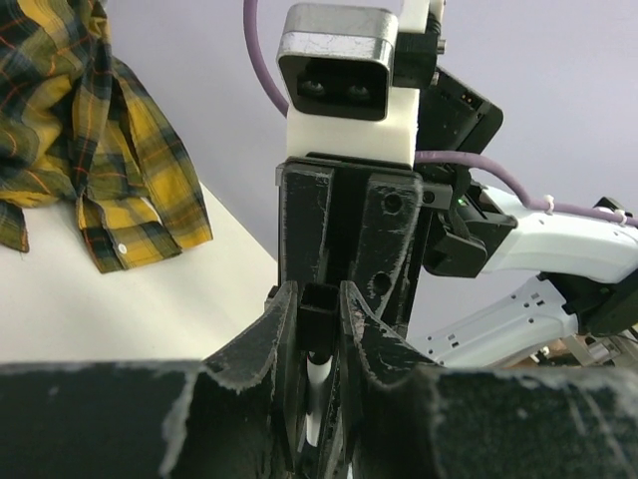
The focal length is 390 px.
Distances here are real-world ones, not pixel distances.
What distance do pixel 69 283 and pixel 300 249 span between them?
324 mm

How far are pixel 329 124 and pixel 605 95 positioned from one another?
26.01 inches

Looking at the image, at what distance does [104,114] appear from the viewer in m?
0.456

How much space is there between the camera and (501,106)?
0.643m

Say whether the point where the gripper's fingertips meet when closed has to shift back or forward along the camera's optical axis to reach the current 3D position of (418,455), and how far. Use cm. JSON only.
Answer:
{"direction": "back", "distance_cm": 11.3}

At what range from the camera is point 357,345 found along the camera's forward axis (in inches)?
3.37

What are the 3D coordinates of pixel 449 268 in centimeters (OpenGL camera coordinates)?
(8.8, -2.1, -27.5)

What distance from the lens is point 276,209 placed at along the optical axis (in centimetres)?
78.0

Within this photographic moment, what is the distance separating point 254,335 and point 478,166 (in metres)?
0.204

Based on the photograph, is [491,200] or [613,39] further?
[613,39]

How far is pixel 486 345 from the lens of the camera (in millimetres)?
431

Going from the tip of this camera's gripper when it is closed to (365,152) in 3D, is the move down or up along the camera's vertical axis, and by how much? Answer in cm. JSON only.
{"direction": "up", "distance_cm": 5.6}

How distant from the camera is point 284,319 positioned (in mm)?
103

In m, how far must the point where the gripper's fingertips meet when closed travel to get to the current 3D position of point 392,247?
0.034

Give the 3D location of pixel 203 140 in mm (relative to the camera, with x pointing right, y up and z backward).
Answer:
(-236, 192, -756)

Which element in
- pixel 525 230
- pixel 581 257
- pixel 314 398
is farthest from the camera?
pixel 581 257

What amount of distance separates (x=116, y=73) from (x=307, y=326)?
541mm

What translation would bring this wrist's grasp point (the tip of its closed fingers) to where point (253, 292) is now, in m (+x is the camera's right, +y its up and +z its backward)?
(-0.110, -0.066, -0.462)

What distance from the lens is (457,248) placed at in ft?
0.863

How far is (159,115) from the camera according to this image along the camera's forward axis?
1.797ft

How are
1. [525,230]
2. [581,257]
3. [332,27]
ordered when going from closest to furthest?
[332,27] → [525,230] → [581,257]

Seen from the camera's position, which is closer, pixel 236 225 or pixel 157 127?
pixel 157 127

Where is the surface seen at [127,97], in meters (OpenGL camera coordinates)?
(-0.268, 0.191, -0.522)

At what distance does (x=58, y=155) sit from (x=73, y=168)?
0.124 ft

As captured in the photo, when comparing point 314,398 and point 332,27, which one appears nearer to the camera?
point 332,27

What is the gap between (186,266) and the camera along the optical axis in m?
0.528

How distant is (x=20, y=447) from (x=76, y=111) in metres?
0.510
